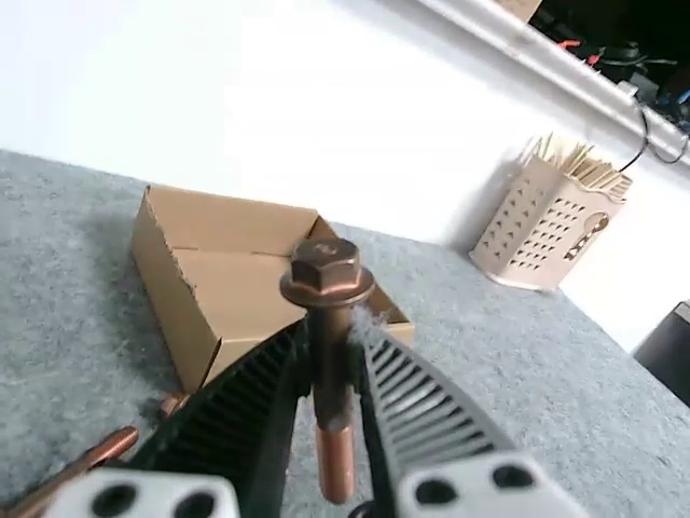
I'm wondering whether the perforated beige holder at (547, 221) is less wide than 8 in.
Yes.

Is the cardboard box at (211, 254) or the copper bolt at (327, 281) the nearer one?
It's the copper bolt.

